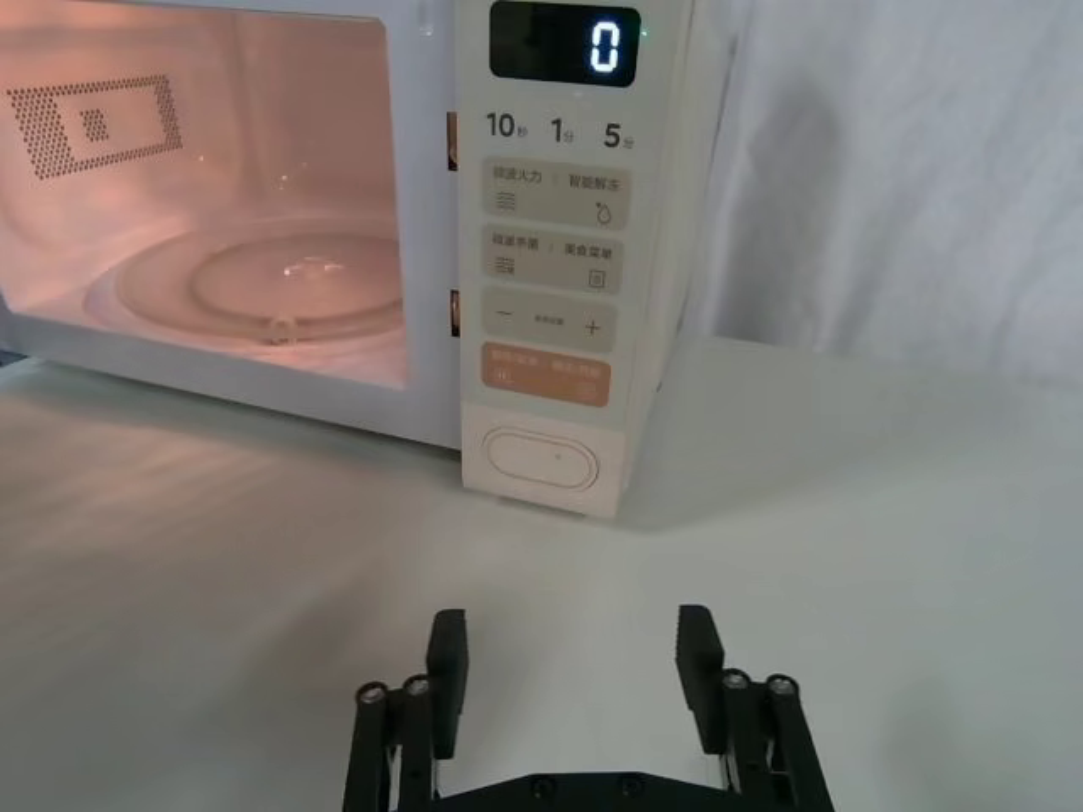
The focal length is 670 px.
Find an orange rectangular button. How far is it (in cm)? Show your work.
Position in the image: (545, 374)
Edge pixels: (483, 364), (610, 385)
Span in the image = √((610 − 483)² + (385 − 364)²) = 129 px
Real span ≈ 5.8 cm
Depth = focal length × real span ÷ span in the image = 670 × 5.8 ÷ 129 = 30.1 cm
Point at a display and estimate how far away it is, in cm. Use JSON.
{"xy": [566, 41], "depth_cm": 22.5}
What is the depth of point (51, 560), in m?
0.303
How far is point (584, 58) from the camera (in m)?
0.227
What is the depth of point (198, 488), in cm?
35.1
